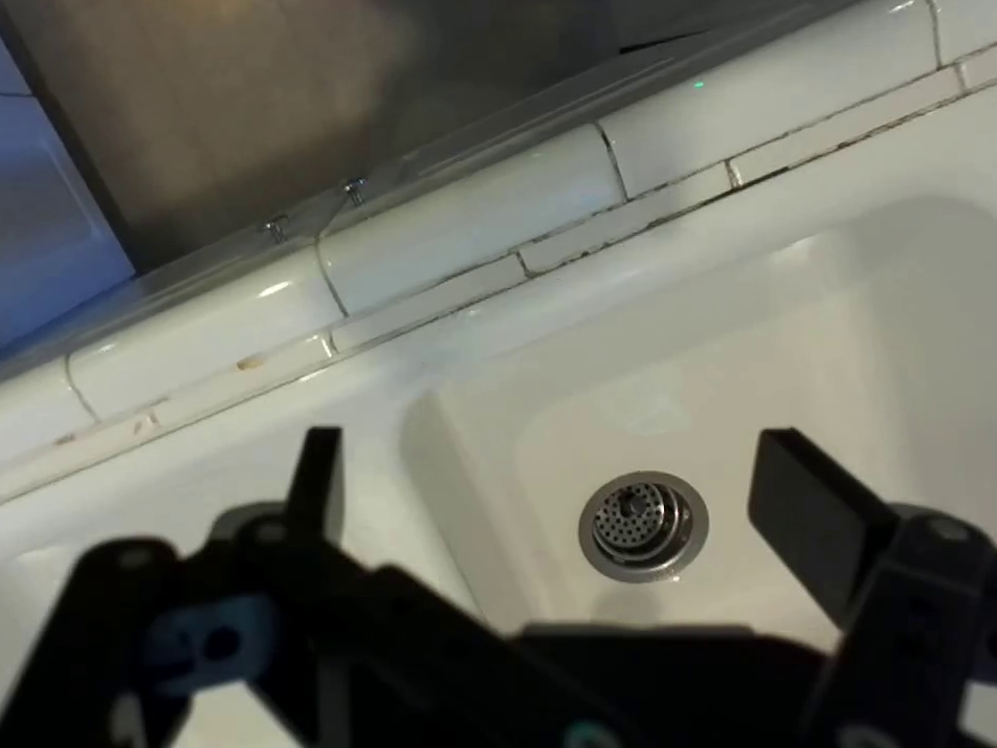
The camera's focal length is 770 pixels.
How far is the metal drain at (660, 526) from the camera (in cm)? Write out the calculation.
Actual size ≈ 11.4 cm
Edges: (578, 526), (707, 526)
Size in the image = 707 - 578 = 129 px
Depth = focal length · actual size / size in the image = 770 · 11.4 / 129 = 68.0 cm
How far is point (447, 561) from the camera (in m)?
0.512
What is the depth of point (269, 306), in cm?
38.8
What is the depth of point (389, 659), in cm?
8.4
